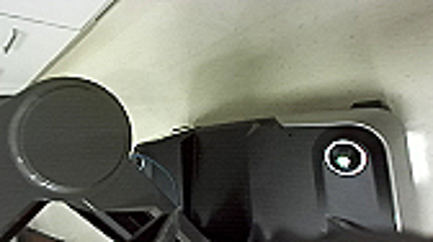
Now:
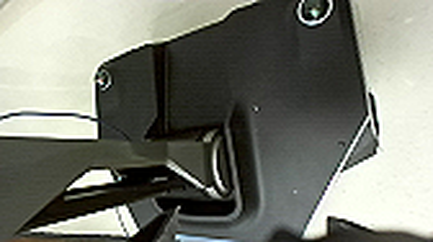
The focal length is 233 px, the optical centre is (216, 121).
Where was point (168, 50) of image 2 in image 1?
[196, 140]
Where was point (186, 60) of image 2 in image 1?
[212, 156]
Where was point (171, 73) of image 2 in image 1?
[197, 165]
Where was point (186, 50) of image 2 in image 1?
[213, 145]
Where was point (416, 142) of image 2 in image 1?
out of view
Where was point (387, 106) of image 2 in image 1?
out of view
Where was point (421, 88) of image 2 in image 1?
out of view
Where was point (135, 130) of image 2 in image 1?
hidden
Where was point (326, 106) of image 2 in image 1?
out of view
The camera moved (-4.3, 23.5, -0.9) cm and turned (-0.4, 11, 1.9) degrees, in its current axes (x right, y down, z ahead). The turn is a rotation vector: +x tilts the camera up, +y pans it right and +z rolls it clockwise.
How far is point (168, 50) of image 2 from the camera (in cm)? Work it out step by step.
In image 1: (196, 140)
Lens distortion: small
Without the rotation = (196, 140) rotated by (0.4, -11, -1.9) degrees = (150, 140)
Parallax in y = 140 − 50 = 90 px
Pixels from centre = 140 − 121 = 19 px
Depth = (focal length × move down − pixels from centre × move ahead) / parallax = (233 × 23.5 − 19 × (-0.9)) / 90 = (5475.5 − (-17.1)) / 90 = 5492.6 / 90 = 61.0 cm
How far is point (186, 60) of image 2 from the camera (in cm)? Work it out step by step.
In image 1: (212, 156)
Lens distortion: small
Without the rotation = (212, 156) rotated by (0.4, -11, -1.9) degrees = (168, 156)
Parallax in y = 156 − 60 = 96 px
Pixels from centre = 156 − 121 = 35 px
Depth = (focal length × move down − pixels from centre × move ahead) / parallax = (233 × 23.5 − 35 × (-0.9)) / 96 = (5475.5 − (-31.5)) / 96 = 5507 / 96 = 57.4 cm
